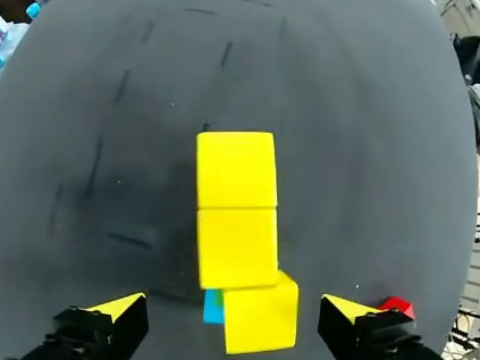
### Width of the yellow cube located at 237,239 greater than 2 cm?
yes

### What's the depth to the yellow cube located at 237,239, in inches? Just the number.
3.6

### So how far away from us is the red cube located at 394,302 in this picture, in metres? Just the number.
0.179

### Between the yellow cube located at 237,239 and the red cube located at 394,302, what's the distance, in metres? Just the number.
0.194

